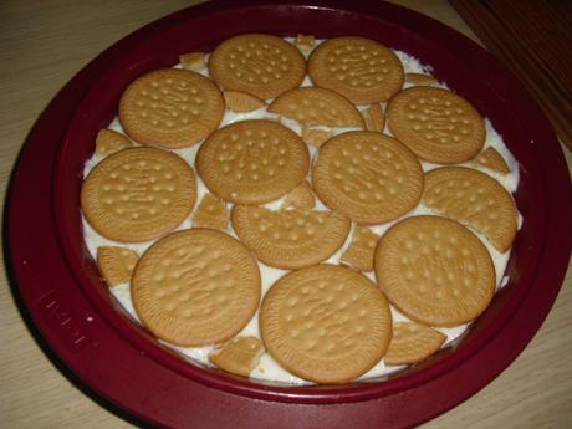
Judging by the image, how wide do you think the round biscuit located at (326, 323) is? -> That'd be about 6 centimeters.
What width must the gripper clear to close on the biscuit crumb located at (239, 356)? -> Somewhere near 3 centimeters.
For this image, determine the depth of the biscuit crumb located at (239, 356). -> About 43 centimeters from the camera.
Between the biscuit crumb located at (239, 356) and the round biscuit located at (326, 323), what's the distance? -> roughly 5 centimeters
